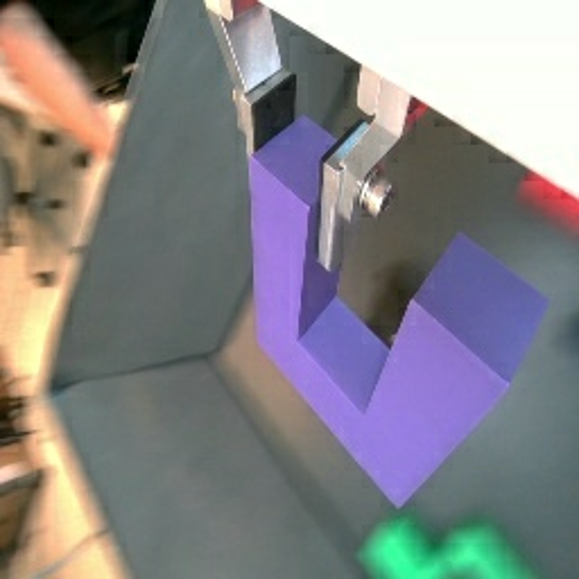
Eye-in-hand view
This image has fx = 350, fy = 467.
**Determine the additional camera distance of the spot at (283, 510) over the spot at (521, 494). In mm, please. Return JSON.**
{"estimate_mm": 99}

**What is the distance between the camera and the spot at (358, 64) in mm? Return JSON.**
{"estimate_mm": 428}

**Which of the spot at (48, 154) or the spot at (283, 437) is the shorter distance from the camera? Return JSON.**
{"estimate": "spot at (283, 437)"}

